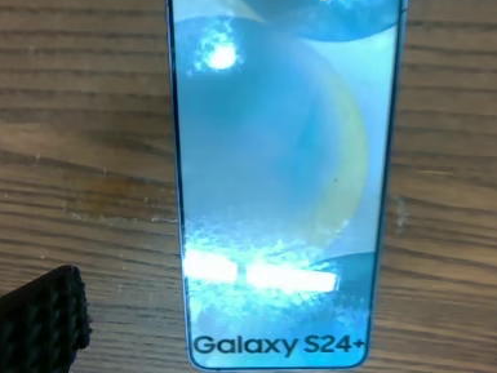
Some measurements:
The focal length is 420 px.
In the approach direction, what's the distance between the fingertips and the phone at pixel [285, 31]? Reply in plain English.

The remaining forward travel before the fingers are even with the phone at pixel [285, 31] is 6.5 centimetres.

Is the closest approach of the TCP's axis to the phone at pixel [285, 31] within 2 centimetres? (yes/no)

no

